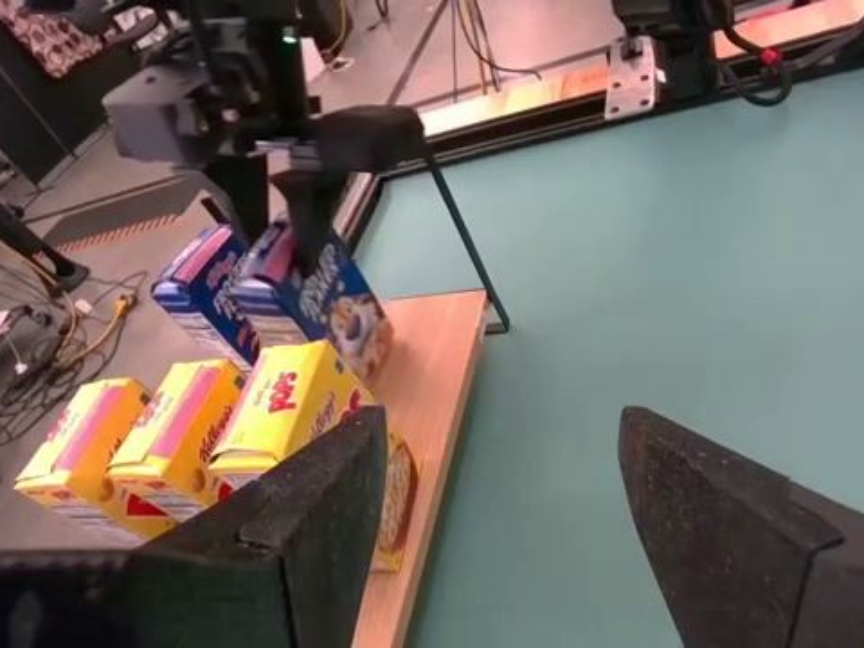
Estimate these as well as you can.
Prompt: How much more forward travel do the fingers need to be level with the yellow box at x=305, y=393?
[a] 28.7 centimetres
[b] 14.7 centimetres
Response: b

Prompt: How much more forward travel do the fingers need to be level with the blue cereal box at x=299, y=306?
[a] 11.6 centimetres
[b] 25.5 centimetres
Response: b

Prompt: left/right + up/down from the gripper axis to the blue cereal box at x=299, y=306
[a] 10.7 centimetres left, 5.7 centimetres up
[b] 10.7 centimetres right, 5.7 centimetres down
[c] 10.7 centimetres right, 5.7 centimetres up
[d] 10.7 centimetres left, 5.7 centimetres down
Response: d

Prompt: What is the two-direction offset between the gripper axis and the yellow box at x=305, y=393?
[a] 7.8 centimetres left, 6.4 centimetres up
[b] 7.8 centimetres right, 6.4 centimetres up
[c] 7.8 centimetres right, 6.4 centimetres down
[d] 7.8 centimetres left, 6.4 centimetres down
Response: d

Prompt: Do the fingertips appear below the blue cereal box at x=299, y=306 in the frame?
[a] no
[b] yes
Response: b

